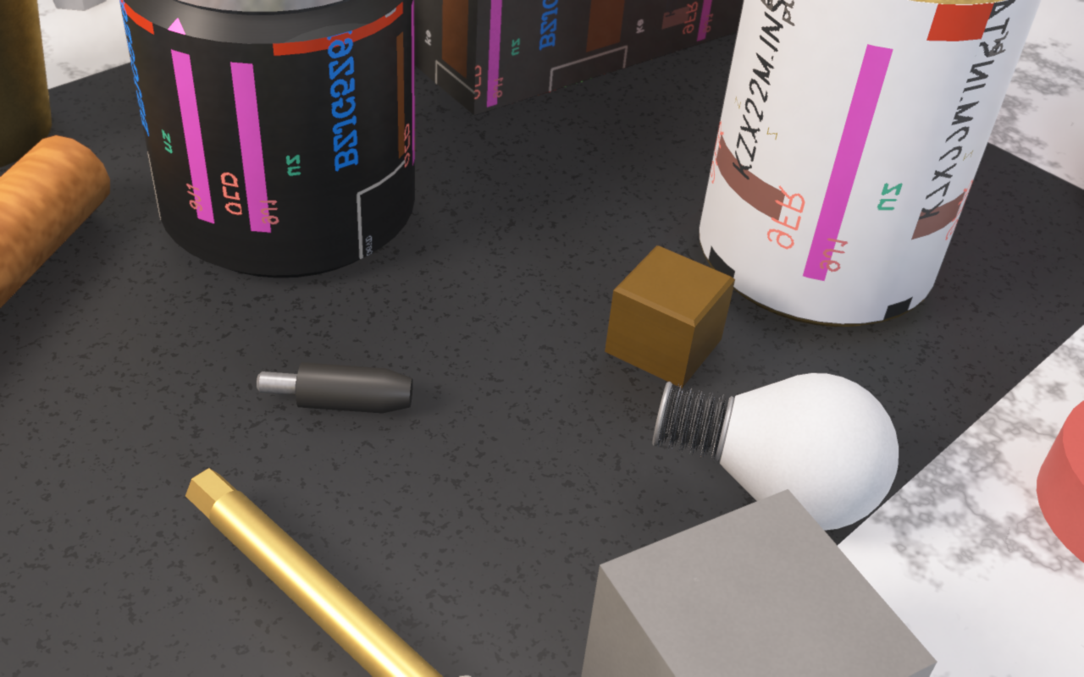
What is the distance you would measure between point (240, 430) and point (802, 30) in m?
0.17

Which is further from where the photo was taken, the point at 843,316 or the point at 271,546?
the point at 843,316

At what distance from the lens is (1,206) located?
1.060 ft

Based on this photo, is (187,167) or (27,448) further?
(187,167)

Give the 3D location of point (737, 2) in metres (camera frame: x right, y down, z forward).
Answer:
(0.078, -0.134, 0.470)

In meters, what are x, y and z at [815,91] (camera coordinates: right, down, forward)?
(0.069, -0.063, 0.299)

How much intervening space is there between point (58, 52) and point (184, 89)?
6.44 inches

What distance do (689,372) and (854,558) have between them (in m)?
0.07

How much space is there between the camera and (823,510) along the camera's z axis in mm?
270

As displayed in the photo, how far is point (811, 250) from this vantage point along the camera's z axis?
1.073 feet

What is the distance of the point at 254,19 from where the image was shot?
0.29m

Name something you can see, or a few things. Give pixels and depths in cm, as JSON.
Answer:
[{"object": "plug", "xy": [341, 388], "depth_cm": 30.2}]

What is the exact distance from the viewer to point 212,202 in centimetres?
32.5

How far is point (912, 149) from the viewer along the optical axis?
0.992 ft

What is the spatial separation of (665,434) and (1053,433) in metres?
0.12

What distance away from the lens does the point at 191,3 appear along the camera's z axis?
11.35 inches

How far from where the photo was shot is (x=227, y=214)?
0.33 m

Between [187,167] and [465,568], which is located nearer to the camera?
[465,568]
